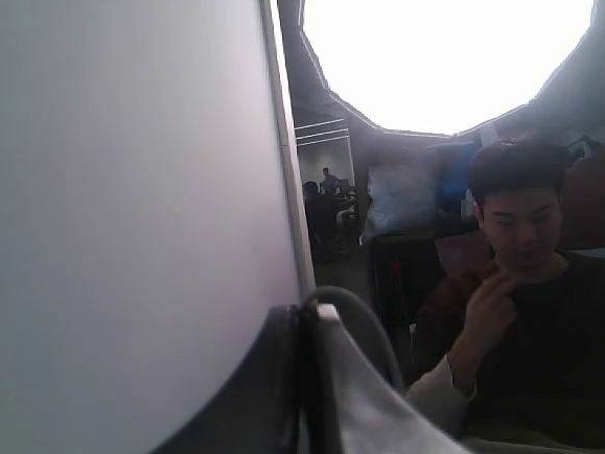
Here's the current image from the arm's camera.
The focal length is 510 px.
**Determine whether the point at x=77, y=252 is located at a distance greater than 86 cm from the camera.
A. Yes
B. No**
B

